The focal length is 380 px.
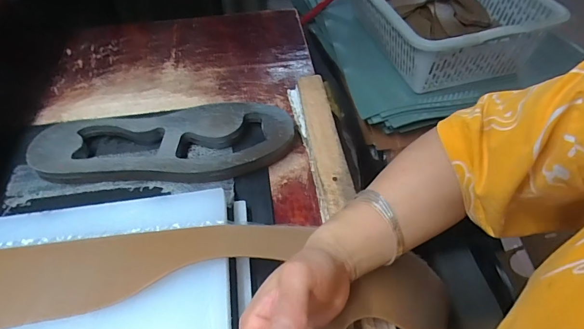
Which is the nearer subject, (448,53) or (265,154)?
(265,154)

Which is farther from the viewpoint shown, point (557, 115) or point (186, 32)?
point (186, 32)

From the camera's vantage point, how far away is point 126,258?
1.048 ft

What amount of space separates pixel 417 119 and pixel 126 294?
2.330 ft

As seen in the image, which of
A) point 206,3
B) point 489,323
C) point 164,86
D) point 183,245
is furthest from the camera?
point 206,3

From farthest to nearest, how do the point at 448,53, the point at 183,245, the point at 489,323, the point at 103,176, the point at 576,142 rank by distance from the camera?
the point at 489,323
the point at 448,53
the point at 103,176
the point at 183,245
the point at 576,142

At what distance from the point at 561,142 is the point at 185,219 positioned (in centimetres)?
30.0

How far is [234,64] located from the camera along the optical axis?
0.59 metres

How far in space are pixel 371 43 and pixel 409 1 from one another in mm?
145

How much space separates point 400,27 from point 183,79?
491 mm

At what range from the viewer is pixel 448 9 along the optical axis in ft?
3.30

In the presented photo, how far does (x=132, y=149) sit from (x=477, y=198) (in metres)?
0.39

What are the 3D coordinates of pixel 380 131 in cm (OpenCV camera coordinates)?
(20.6, -7.6, 87.9)

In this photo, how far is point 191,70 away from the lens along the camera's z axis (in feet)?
1.90

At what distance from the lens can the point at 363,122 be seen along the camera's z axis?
87.8 cm

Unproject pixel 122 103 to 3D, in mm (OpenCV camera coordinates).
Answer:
(-241, -86, 535)

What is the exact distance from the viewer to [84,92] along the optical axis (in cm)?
55.0

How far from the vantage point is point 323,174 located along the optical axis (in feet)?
1.39

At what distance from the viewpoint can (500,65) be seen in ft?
2.87

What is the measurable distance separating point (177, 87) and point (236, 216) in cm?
26.1

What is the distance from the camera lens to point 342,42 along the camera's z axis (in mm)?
1124

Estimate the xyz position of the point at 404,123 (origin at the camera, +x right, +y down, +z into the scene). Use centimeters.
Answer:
(25.0, -9.1, 83.9)
